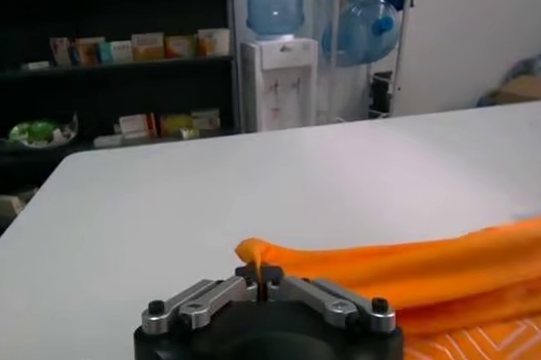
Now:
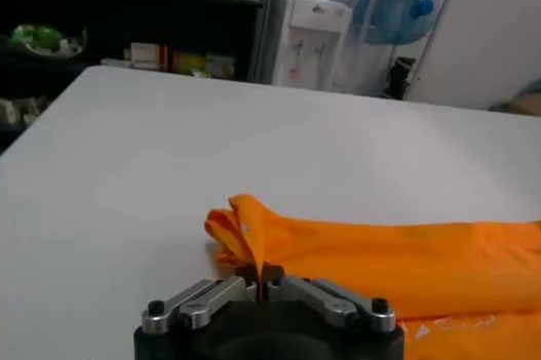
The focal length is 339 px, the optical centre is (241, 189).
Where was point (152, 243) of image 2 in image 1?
[125, 331]
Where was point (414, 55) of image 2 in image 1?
[389, 68]
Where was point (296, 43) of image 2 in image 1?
[272, 84]
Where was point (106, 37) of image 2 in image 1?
[95, 118]
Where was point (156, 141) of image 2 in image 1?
[131, 217]
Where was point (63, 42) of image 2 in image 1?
[55, 132]
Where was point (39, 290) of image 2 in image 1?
out of view
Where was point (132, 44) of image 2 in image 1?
[121, 118]
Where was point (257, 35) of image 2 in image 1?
[234, 84]
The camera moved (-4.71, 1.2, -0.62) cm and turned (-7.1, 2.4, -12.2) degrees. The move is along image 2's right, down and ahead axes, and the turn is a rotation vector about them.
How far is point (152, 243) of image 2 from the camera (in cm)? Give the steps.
In image 1: (125, 331)
Lens distortion: small
With the camera's turn undone = (125, 331) rotated by (7.1, -2.4, 12.2) degrees = (91, 258)
Disparity in x = 91 - 152 = -61 px
Pixels from centre = 91 - 241 = -150 px
Depth = (focal length · move right - pixels from centre · move ahead) / disparity = (339 · (-4.71) - (-150) · (-0.62)) / (-61) = (-1596.69 - 93) / (-61) = -1689.69 / (-61) = 27.7 cm
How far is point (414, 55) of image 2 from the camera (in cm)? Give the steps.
In image 1: (389, 68)
Lens distortion: small
With the camera's turn undone = (389, 68) rotated by (7.1, -2.4, 12.2) degrees = (406, 56)
Disparity in x = 406 - 414 = -8 px, too small to triangulate
Depth ≈ 194.1 cm
